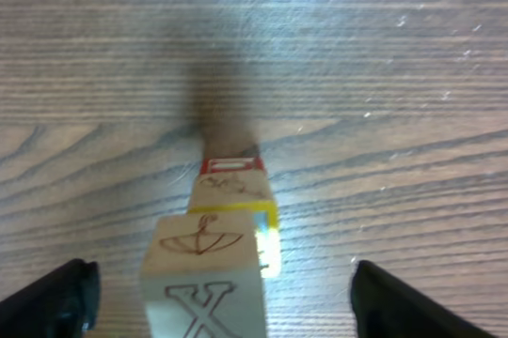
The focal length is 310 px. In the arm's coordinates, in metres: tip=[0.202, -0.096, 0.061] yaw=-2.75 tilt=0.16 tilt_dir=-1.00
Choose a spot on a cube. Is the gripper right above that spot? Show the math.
Cube: at (200, 273)
Spot straight below the gripper: (211, 277)
Gap right in the picture ≈ -0.002 m
Gap up in the picture ≈ 0.015 m
Picture right, in the arm's axes = (cos(yaw), sin(yaw)) = (cos(-2.75), sin(-2.75)) = (-0.924, -0.382)
Picture up, in the arm's axes = (-sin(yaw), cos(yaw)) = (0.382, -0.924)
Move = gap right × picture right + gap up × picture up = -0.002 × (-0.924, -0.382) + 0.015 × (0.382, -0.924) = (0.008, -0.013) m
New position = tip + move = (0.202, -0.096) + (0.008, -0.013) = (0.210, -0.109) m
Distance to move = √(0.008² + (-0.013)²) = 0.015 m
Lined up (within 0.02 m)? 0.015 < 0.02, so yes
